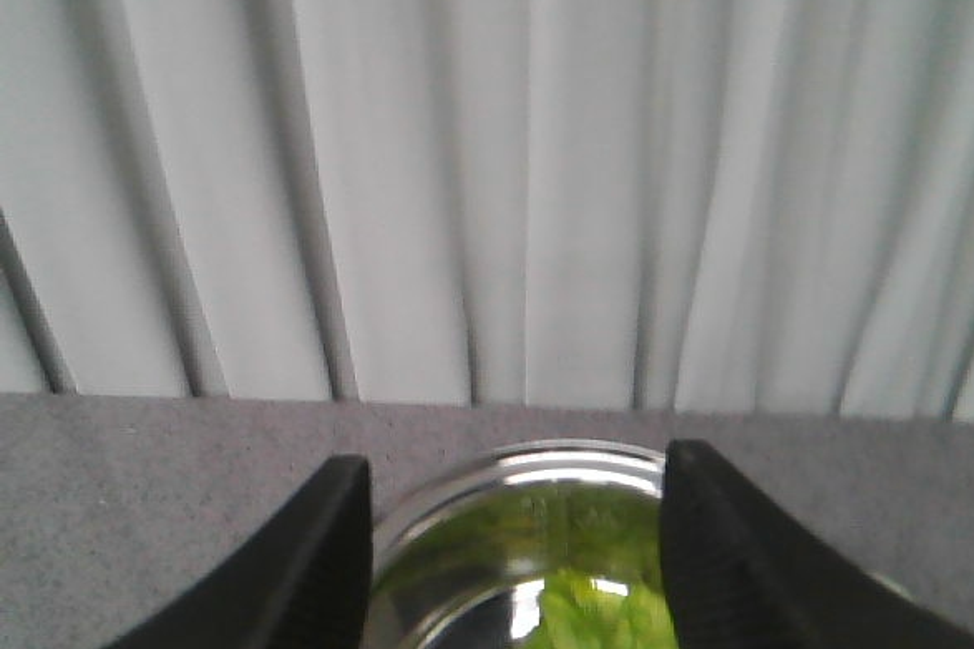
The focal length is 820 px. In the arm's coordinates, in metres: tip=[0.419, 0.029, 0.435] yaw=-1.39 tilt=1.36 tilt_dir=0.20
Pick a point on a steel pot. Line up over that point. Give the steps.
Steel pot: pixel (450, 613)
Where the gripper would land: below the picture
Offset right in the picture ≈ -0.042 m
Offset up in the picture ≈ 0.183 m
Picture right, in the arm's axes = (cos(yaw), sin(yaw)) = (cos(-1.39), sin(-1.39)) = (0.180, -0.984)
Picture up, in the arm's axes = (-sin(yaw), cos(yaw)) = (0.984, 0.180)
Move = offset right × picture right + offset up × picture up = -0.042 × (0.180, -0.984) + 0.183 × (0.984, 0.180) = (0.173, 0.074) m
Goal = tip + move = (0.419, 0.029) + (0.173, 0.074) = (0.592, 0.103) m
Distance to move = √(0.173² + 0.074²) = 0.188 m
Lined up before the move (within 0.02 m)? 0.188 ≥ 0.02, so no
